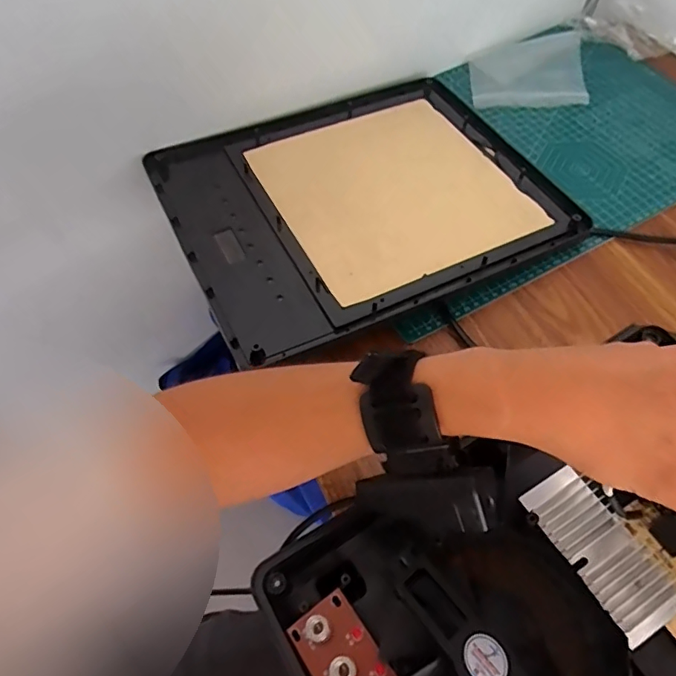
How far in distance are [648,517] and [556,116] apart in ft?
1.449

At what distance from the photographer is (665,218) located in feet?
1.620

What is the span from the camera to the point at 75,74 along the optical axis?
0.957 feet

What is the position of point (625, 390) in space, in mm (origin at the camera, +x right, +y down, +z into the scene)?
(124, 23, 221)

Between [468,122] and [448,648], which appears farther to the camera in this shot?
[468,122]

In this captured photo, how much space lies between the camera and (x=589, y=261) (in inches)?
18.66

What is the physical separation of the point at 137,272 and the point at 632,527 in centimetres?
59.3

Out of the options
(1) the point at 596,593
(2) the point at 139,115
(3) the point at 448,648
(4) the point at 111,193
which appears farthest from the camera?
(4) the point at 111,193

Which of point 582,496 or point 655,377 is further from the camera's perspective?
point 582,496

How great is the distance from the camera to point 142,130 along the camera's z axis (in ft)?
1.521

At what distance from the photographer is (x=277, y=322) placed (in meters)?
0.420

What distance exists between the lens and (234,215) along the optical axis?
19.10 inches

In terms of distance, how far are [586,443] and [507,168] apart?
37.4 centimetres

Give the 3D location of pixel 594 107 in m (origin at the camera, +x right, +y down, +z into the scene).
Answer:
(0.290, -0.261, 0.578)

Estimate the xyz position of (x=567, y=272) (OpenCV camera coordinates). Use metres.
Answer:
(0.212, -0.061, 0.472)

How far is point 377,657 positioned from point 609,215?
0.437 m

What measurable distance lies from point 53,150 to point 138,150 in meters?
0.110

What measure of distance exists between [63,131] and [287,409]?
0.269 meters

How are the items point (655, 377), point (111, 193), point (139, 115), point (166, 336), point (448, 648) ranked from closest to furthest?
point (655, 377)
point (448, 648)
point (139, 115)
point (111, 193)
point (166, 336)

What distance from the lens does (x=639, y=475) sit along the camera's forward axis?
0.230 meters

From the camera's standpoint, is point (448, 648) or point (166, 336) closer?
point (448, 648)

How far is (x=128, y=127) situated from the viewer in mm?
437

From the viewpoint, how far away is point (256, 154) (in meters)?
0.528
